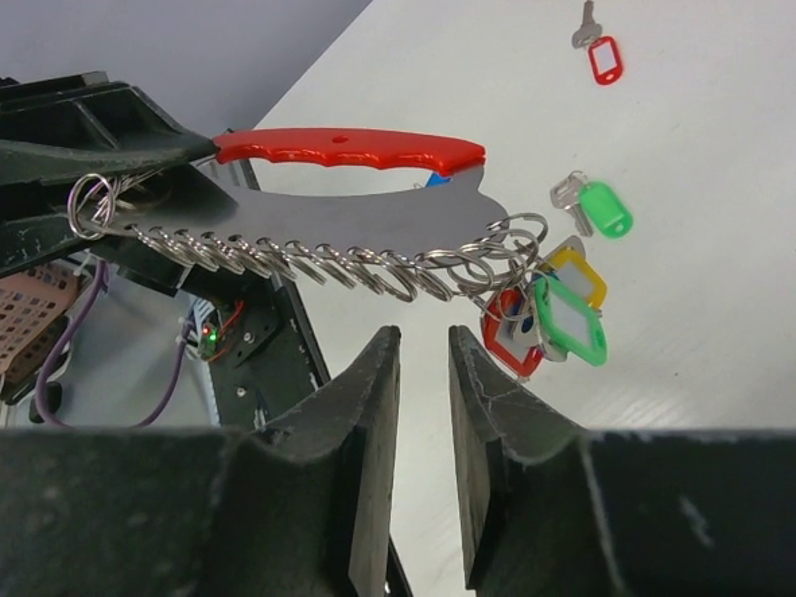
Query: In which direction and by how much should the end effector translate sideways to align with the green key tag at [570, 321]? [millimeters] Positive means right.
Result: +42
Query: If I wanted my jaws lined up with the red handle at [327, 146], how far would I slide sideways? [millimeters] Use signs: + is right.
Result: -37
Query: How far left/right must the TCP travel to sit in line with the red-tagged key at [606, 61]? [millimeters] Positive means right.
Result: +142
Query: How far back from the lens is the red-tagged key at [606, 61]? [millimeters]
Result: 412
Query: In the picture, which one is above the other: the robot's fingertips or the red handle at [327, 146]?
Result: the red handle at [327, 146]
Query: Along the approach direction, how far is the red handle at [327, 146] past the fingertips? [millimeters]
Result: 82
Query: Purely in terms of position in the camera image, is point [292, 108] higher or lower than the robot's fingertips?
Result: higher
